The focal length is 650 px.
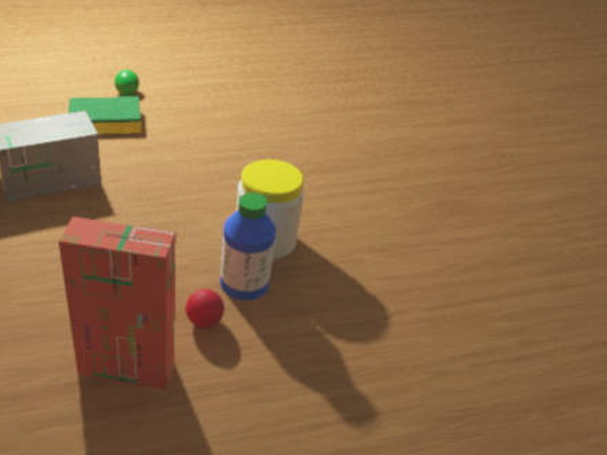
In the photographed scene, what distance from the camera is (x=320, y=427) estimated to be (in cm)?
62.8

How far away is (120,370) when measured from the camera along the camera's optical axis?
0.621 metres

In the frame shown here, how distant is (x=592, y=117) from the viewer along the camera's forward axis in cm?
122.1

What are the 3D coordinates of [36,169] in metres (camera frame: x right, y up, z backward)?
(-0.349, 0.078, -0.823)

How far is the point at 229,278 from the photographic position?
0.735 m

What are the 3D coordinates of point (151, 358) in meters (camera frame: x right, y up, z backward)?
(-0.145, -0.125, -0.605)

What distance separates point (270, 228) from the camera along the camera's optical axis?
710mm

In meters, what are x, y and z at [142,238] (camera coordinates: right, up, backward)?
(-0.136, -0.009, -0.540)

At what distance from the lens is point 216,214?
866mm

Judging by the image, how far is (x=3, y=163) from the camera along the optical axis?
2.607 ft

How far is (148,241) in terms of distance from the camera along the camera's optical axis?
1.766 ft

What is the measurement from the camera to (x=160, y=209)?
860 mm
